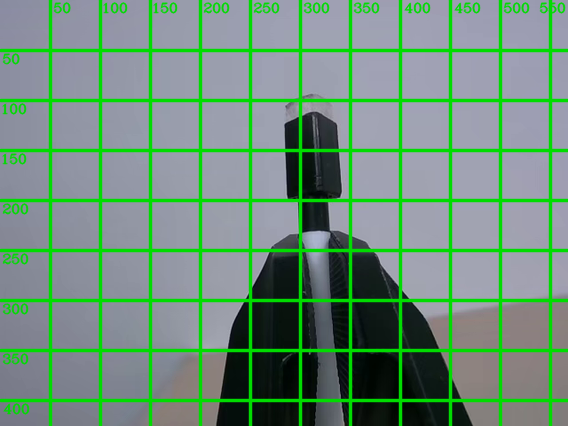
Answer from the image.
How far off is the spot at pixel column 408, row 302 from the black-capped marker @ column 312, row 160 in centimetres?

It's about 5.2 centimetres.

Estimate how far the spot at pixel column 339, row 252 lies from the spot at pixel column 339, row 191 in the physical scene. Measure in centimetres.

Around 2.9 centimetres, point to point.

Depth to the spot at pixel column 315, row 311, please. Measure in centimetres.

Around 8.5 centimetres.

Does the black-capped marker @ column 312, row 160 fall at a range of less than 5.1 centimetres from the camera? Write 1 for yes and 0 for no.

0

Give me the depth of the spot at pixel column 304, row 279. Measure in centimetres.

It's roughly 6.9 centimetres from the lens.

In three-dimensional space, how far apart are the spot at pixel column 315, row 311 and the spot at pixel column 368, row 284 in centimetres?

Around 2.2 centimetres, point to point.

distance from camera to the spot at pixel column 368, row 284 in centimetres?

About 6.8 centimetres.

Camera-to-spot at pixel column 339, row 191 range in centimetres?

Around 10.5 centimetres.

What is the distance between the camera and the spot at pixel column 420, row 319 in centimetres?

Close to 6.4 centimetres.

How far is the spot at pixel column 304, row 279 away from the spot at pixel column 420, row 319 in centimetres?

2.3 centimetres

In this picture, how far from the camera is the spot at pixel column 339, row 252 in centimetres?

Looks like 8.1 centimetres.

